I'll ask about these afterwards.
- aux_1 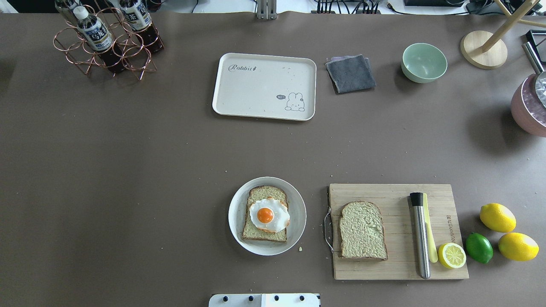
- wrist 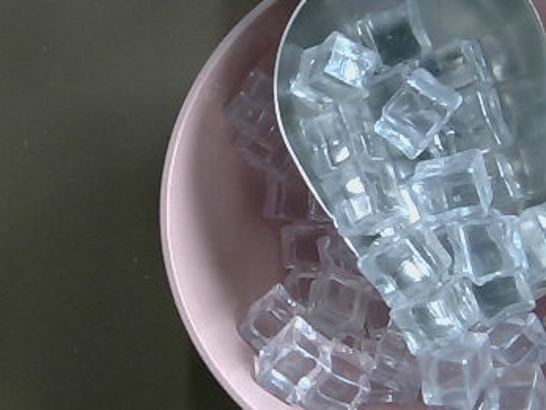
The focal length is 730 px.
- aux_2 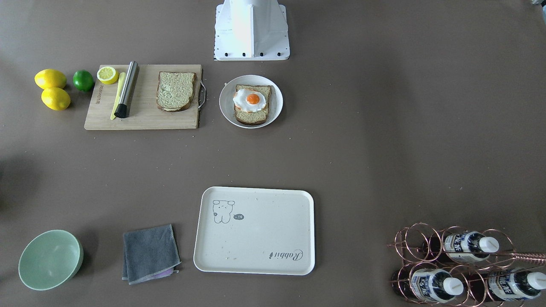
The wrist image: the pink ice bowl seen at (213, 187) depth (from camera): 301 mm
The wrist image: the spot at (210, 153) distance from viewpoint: 294 mm
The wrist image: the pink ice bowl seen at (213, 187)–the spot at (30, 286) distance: 121 mm
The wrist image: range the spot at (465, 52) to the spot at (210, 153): 105 mm
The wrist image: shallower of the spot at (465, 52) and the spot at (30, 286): the spot at (465, 52)
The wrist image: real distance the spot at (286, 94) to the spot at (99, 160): 138 mm
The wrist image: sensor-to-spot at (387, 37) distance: 274 mm
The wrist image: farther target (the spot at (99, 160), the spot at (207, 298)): the spot at (99, 160)
